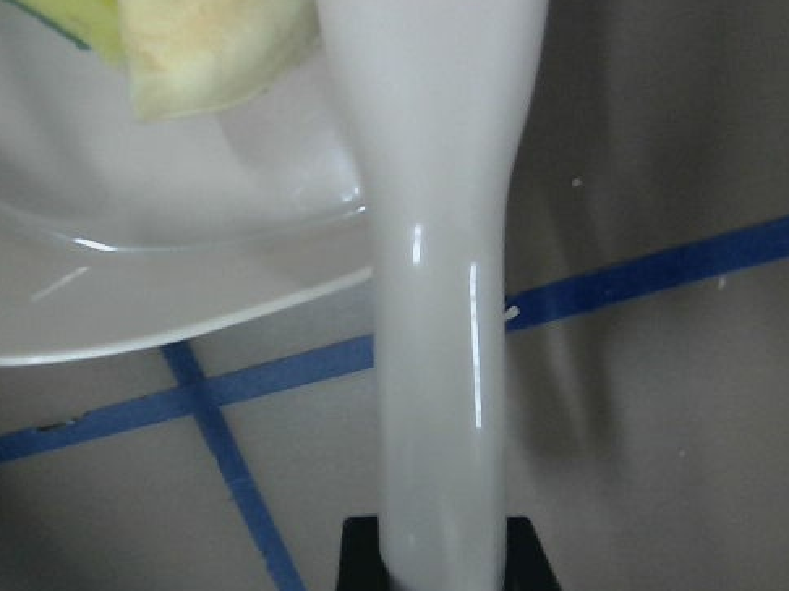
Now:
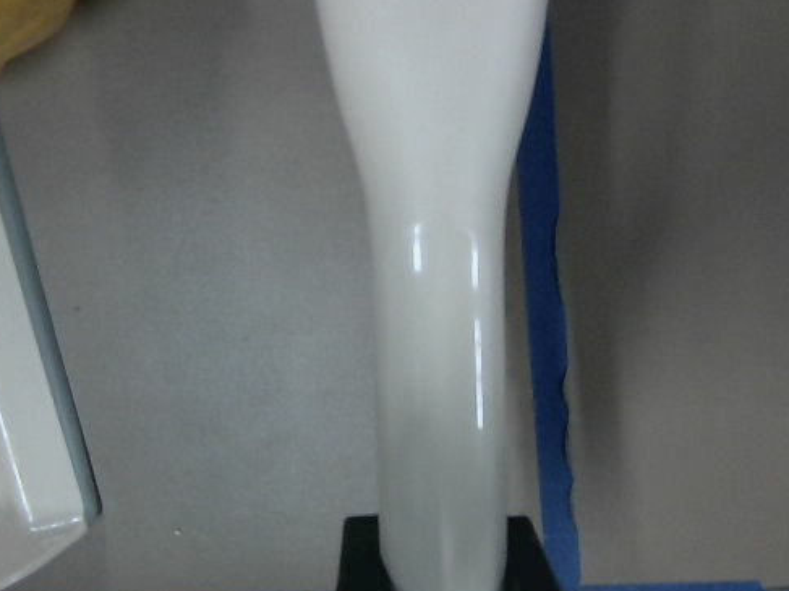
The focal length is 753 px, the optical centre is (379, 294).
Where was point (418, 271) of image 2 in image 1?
moved
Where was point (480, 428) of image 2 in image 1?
moved
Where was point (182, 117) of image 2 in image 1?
out of view
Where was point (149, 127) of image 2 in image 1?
out of view
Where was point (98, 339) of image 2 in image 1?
out of view
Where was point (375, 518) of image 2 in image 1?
on the gripper
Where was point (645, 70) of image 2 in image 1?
out of view
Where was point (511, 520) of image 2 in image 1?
on the gripper
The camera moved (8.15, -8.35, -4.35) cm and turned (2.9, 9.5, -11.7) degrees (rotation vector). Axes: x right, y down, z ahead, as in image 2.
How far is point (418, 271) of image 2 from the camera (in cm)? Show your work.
Match in image 1: it moved, so can't triangulate
Depth ≈ 13.5 cm
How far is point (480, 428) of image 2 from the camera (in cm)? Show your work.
Match in image 1: it moved, so can't triangulate
Depth ≈ 13.6 cm
